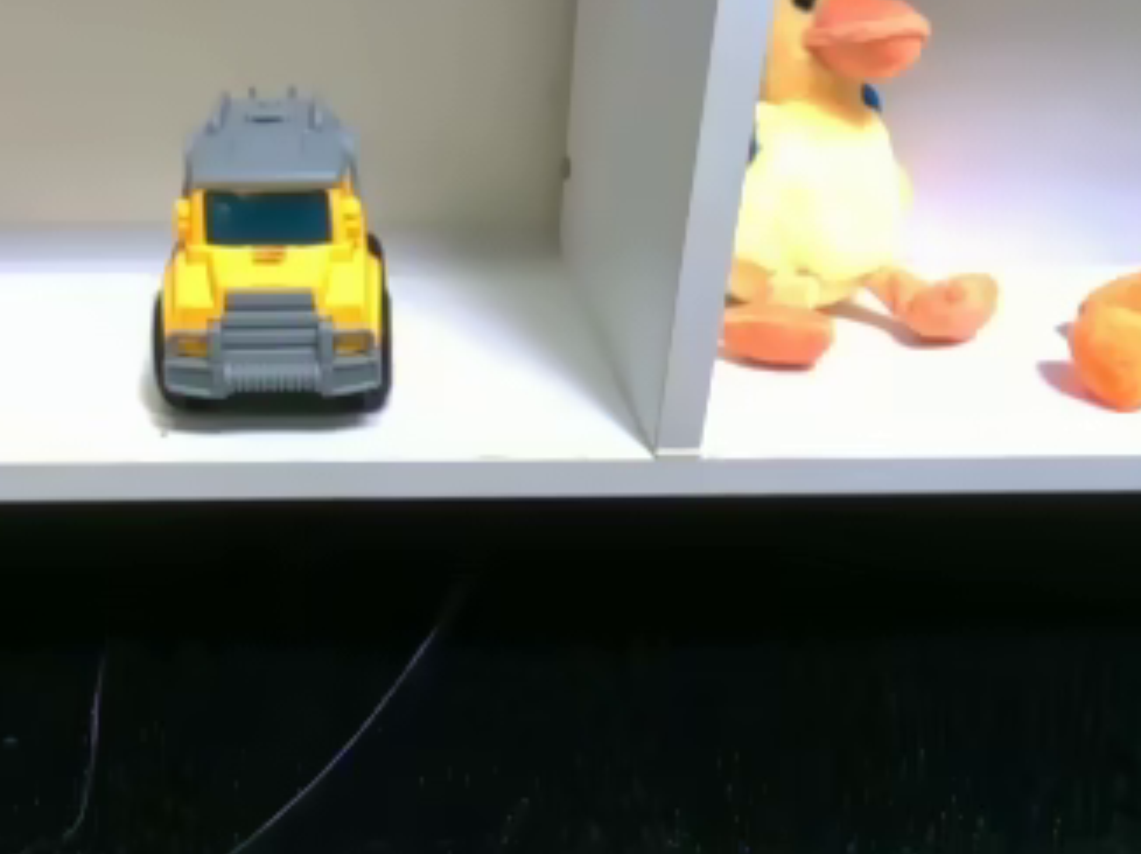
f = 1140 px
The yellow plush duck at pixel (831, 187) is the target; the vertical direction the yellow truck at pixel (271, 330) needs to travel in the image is up.
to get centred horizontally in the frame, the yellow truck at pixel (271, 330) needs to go right.
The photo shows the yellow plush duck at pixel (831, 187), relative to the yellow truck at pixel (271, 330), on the right.
